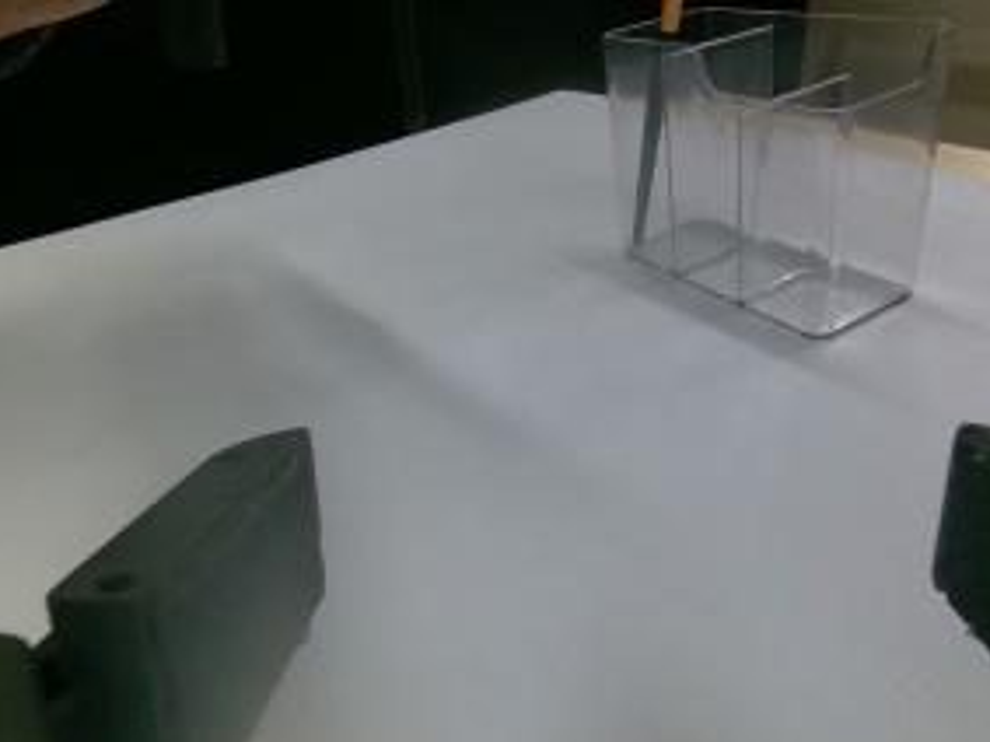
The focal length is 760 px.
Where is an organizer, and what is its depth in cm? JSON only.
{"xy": [771, 103], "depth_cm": 25.2}
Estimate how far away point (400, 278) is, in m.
0.39
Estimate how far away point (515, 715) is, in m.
0.17
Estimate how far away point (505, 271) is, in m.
0.38
